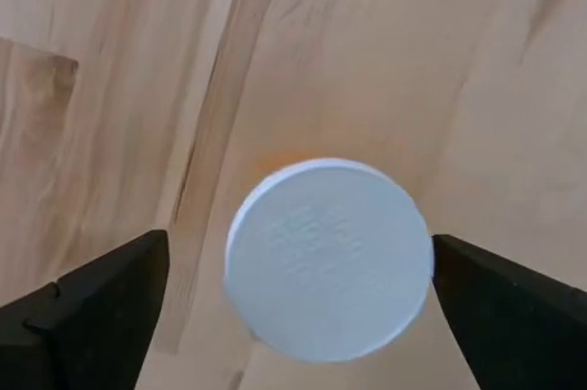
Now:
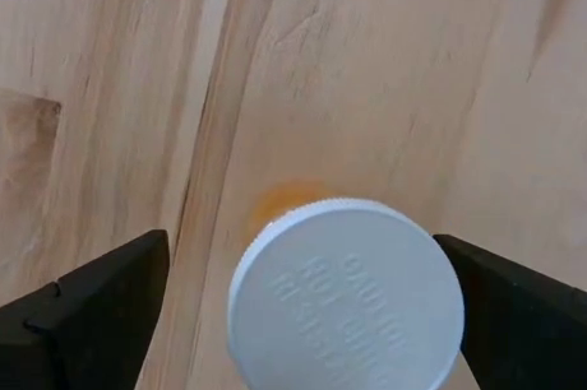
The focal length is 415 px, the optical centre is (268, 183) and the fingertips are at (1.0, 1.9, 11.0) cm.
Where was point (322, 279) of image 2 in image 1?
[310, 228]
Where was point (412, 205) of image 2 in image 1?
[401, 175]
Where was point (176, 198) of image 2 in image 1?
[182, 156]
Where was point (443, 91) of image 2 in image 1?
[436, 71]
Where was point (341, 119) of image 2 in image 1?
[339, 90]
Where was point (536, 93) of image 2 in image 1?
[526, 78]
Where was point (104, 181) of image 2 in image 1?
[114, 137]
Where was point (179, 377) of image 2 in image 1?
[177, 320]
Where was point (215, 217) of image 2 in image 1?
[217, 175]
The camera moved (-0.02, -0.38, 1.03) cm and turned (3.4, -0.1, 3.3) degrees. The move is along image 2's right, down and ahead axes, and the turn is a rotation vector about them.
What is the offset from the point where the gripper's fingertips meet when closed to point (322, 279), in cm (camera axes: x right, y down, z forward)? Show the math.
Same point in image 1: (310, 228)
Lens distortion: small
Corrected for the turn = (310, 228) rotated by (-3.4, 0.1, -3.3) degrees = (314, 251)
Disparity in y = 251 − 279 = -28 px
Pixels from centre = 251 − 183 = 68 px
Depth = (focal length × move down − pixels from centre × move ahead) ÷ disparity = (415 × (-0.38) − 68 × 1.03) ÷ (-28) = (-157.7 − 70.04) ÷ (-28) = -227.74 ÷ (-28) = 8.1 cm
Right of the camera = (x − centre x) × depth ÷ focal length = (322 − 268) × 8.1 ÷ 415 = 1.1 cm
Down from the camera = (y − centre y) × depth ÷ focal length = (279 − 183) × 8.1 ÷ 415 = 1.9 cm
Offset = (right, down, depth) − fingertips = (1.1, 1.9, 8.1) − (1.0, 1.9, 11.0) = (0.1, 0.0, -2.9) cm
Between the fingers? maybe
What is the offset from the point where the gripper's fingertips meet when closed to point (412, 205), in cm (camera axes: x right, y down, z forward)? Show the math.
Same point in image 1: (401, 175)
Lens distortion: small, but the shift is too small to rely on once the turn is undone
Estimated depth ≈ 14.2 cm
Right of the camera = (x − centre x) × depth ÷ focal length = (412 − 268) × 14.2 ÷ 415 = 4.9 cm
Down from the camera = (y − centre y) × depth ÷ focal length = (205 − 183) × 14.2 ÷ 415 = 0.8 cm
Offset = (right, down, depth) − fingertips = (4.9, 0.8, 14.2) − (1.0, 1.9, 11.0) = (3.9, -1.1, 3.2) cm
Between the fingers? no
